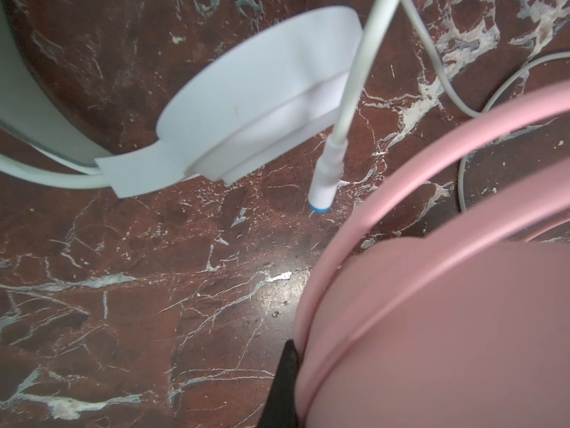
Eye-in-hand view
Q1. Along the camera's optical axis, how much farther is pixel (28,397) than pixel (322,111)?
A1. About 11.9 cm

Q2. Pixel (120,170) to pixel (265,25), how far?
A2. About 11.9 cm

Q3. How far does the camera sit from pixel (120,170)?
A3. About 11.7 cm

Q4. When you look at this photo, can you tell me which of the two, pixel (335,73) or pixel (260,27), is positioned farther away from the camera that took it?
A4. Pixel (260,27)

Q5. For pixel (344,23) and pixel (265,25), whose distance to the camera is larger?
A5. Pixel (265,25)

